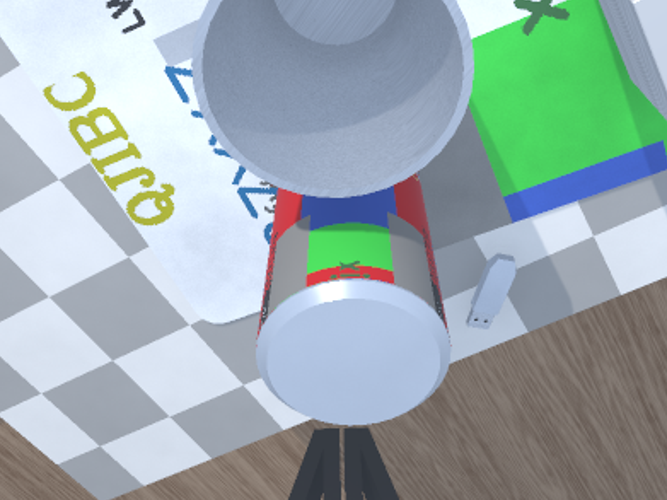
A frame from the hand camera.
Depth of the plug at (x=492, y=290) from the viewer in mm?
375
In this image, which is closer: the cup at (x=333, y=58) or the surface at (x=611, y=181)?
cup at (x=333, y=58)
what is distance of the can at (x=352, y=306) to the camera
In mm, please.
231
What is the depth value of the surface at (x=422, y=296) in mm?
236
